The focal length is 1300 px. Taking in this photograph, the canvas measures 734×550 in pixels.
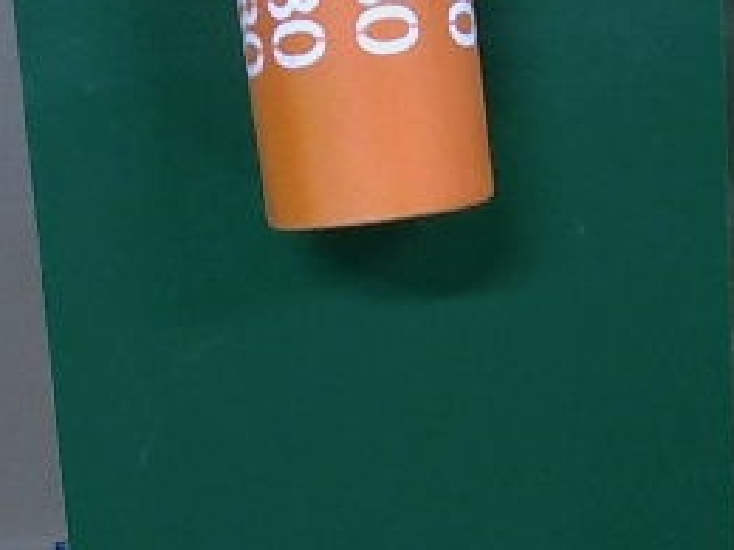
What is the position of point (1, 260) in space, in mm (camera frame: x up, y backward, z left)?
(4, -353, 100)

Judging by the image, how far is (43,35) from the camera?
27.4 cm

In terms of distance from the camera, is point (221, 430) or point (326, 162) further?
point (221, 430)

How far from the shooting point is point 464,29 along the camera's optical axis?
247mm

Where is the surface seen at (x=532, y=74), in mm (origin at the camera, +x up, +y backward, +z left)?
(42, -276, -34)

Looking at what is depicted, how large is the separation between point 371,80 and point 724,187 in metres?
0.088

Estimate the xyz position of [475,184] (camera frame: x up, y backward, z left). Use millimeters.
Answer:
(17, -250, -21)

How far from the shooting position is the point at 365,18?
234 mm

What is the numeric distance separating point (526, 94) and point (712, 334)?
65mm

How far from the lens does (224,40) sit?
0.275 m

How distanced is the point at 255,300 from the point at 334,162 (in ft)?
0.176

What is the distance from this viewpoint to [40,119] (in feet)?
0.907

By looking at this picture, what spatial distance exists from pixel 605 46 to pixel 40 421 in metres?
0.186

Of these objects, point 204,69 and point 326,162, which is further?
point 204,69

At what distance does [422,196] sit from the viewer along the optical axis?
0.241 meters

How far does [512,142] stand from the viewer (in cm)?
27.8

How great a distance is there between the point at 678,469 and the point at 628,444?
0.040ft

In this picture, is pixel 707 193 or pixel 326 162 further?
pixel 707 193

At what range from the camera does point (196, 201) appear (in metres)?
0.280

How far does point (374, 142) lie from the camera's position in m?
0.238

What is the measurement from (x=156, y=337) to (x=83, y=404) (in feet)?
0.074
